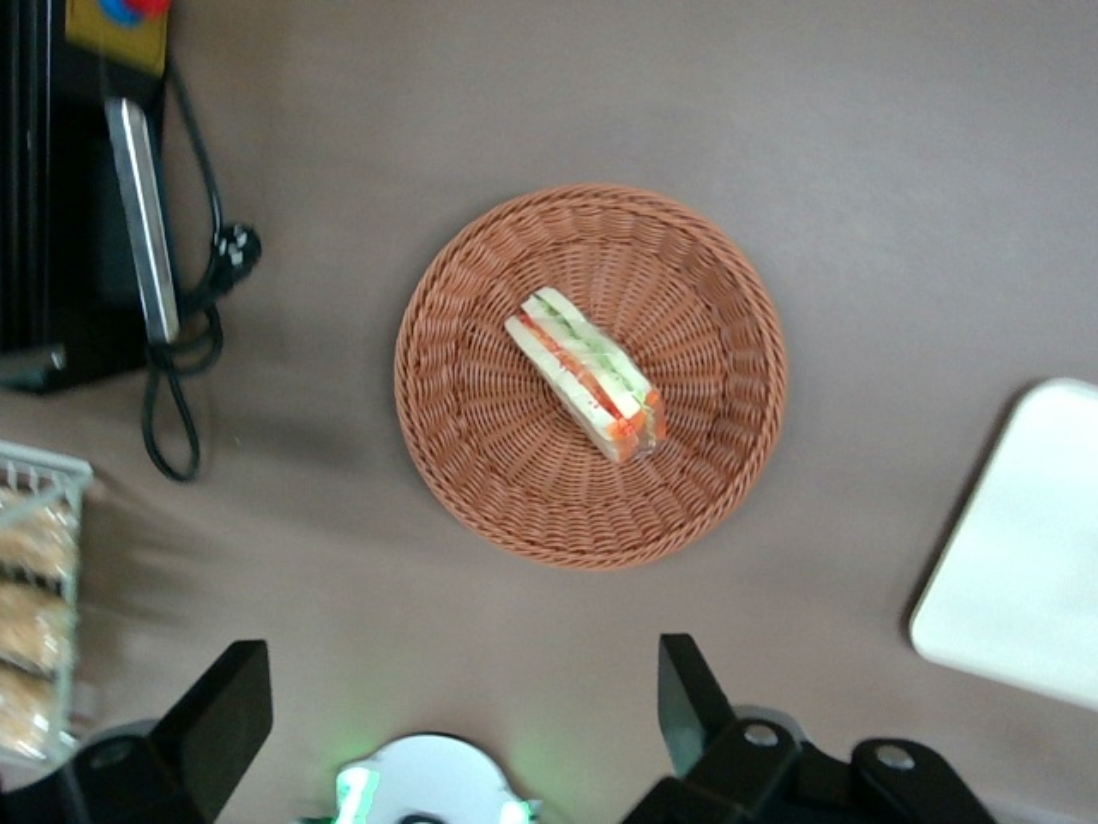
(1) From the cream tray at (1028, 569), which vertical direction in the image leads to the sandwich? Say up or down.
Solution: up
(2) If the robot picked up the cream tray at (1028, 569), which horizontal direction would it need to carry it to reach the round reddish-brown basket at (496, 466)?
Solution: left
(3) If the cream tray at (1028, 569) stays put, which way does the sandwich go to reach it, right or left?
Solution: right
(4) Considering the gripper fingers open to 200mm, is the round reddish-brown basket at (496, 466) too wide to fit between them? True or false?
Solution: true
